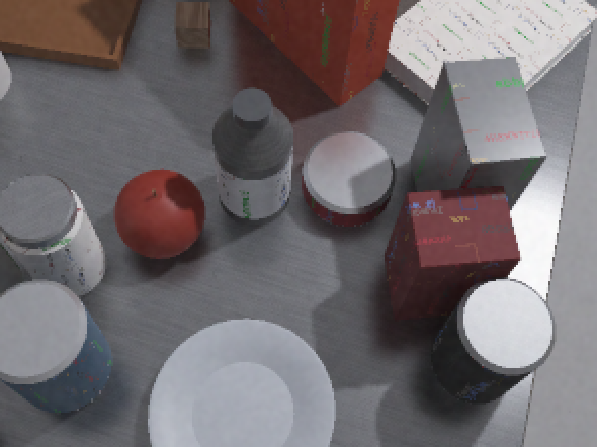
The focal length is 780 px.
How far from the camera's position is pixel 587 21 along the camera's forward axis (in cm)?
78.7

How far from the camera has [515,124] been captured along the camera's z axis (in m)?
0.577

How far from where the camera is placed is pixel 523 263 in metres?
0.709

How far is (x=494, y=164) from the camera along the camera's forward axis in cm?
56.8

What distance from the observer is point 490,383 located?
58.8cm

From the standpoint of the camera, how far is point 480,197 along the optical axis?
58.9 cm

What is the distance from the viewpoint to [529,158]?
0.566 metres
